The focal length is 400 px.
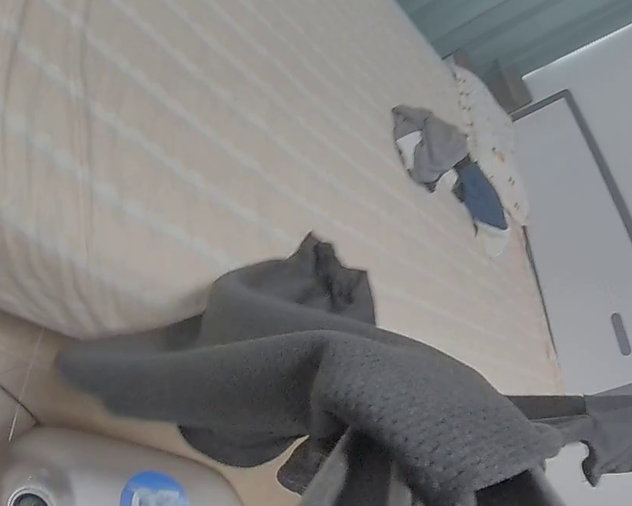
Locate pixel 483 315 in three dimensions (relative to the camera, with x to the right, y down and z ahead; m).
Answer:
(0.421, 0.173, 0.980)

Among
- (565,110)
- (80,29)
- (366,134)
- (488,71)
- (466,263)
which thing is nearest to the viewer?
(80,29)

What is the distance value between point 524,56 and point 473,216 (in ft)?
4.341

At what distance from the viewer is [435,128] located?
0.929 m

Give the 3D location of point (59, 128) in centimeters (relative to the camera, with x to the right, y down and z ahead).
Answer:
(-26.4, -11.1, 37.4)

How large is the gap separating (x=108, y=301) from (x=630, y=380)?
1376mm

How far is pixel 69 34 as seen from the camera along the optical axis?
39.3cm

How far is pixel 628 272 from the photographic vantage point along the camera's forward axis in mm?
1138

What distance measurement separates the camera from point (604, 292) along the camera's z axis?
118.4 centimetres

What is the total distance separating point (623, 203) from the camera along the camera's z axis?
123.4cm

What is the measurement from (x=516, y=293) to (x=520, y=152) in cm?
83.7

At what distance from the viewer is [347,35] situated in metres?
0.931

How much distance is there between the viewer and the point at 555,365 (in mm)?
1212

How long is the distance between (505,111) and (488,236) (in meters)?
1.131

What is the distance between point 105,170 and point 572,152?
5.748 ft

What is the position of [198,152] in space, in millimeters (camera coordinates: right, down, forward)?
(-151, -120, 502)

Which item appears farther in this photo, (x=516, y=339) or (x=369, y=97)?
(x=516, y=339)

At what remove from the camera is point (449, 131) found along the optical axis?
929 mm

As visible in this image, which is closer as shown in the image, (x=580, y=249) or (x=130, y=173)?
(x=130, y=173)

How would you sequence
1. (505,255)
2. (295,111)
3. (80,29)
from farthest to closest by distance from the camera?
(505,255) → (295,111) → (80,29)

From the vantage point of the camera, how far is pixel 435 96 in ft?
4.275

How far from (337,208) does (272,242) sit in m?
0.171

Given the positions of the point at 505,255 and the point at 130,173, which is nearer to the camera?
the point at 130,173
